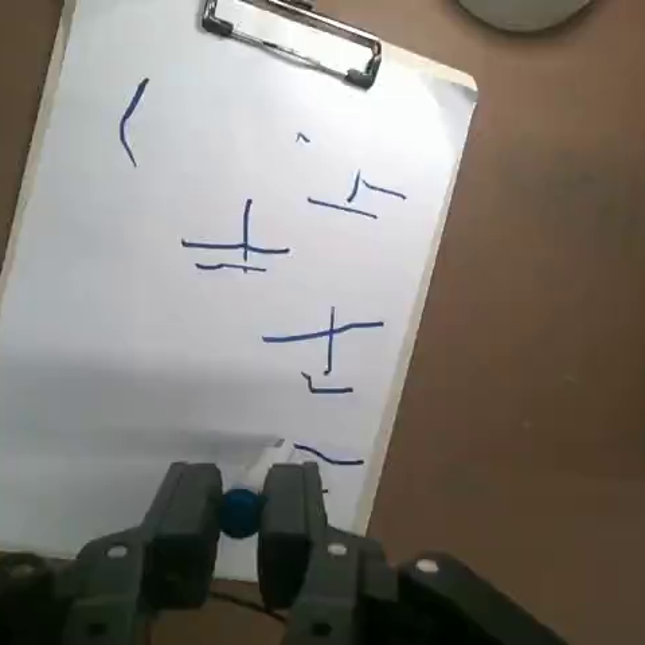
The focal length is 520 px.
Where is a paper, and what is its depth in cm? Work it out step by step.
Position in the image: (179, 309)
Edge pixels: (7, 251), (413, 346)
Apparent size = √((413 - 7)² + (346 - 251)²) = 417 px
Actual size ≈ 22.1 cm
Depth = focal length · actual size / apparent size = 520 · 22.1 / 417 = 27.6 cm
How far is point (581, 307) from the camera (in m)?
0.323
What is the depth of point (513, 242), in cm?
31.0
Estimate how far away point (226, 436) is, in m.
0.282
